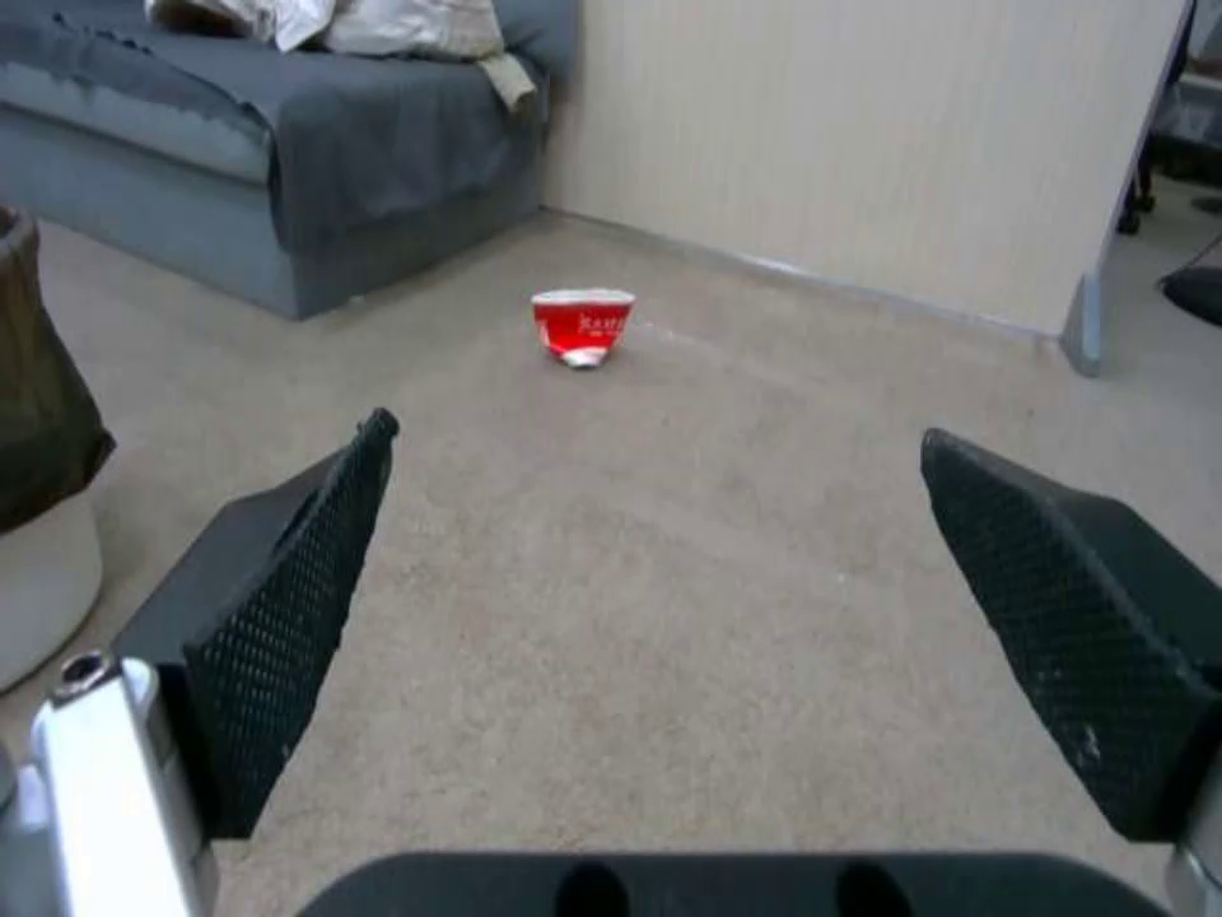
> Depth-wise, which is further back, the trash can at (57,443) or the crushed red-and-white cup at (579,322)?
It would be the crushed red-and-white cup.
